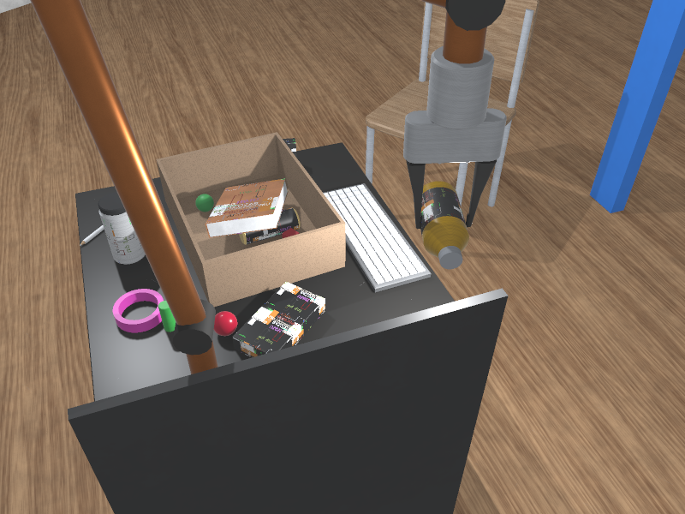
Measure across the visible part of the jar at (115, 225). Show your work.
Actual size ≈ 15.7 cm
Edges: (103, 197), (132, 263)
Size in pixels = √((132 - 103)² + (263 - 197)²) = 72 px
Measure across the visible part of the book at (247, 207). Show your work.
Actual size ≈ 16.6 cm
Edges: (211, 213), (285, 202)
Size in pixels = √((285 - 211)² + (213 - 202)²) = 75 px
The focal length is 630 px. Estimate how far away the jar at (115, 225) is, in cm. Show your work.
Depth = focal length · actual size / size in pixels = 630 · 15.7 / 72 = 137.4 cm
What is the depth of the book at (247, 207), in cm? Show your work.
Depth = focal length · actual size / size in pixels = 630 · 16.6 / 75 = 139.4 cm
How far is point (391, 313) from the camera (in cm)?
125.8
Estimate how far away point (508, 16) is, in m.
2.173
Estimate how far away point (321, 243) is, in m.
1.288
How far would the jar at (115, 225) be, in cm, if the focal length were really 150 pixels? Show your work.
Depth = focal length · actual size / size in pixels = 150 · 15.7 / 72 = 32.7 cm
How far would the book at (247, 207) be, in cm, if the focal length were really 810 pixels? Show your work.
Depth = focal length · actual size / size in pixels = 810 · 16.6 / 75 = 179.3 cm
